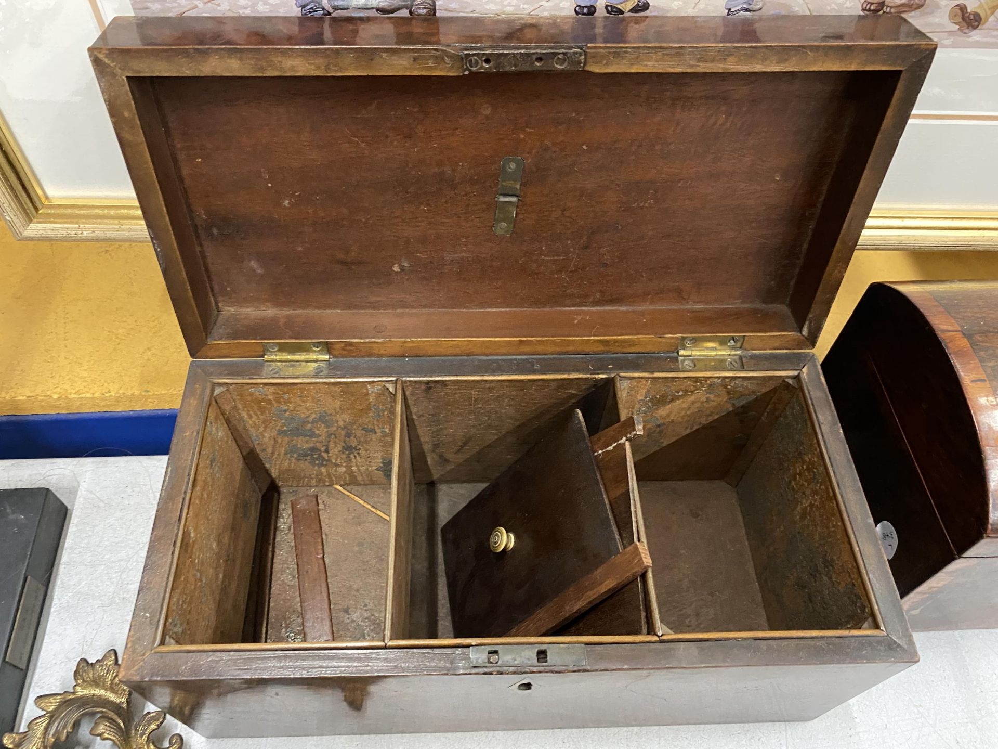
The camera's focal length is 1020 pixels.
i wonder if the wooden tea caddy @ 498,339 is wider than 140 mm
Return a boolean. true
Please estimate the real-world length of the metal latch plate @ 523,60, taking its longest visible dimension. around 46 mm
Quick one: depth of the wooden tea caddy @ 498,339? Roughly 485 mm.
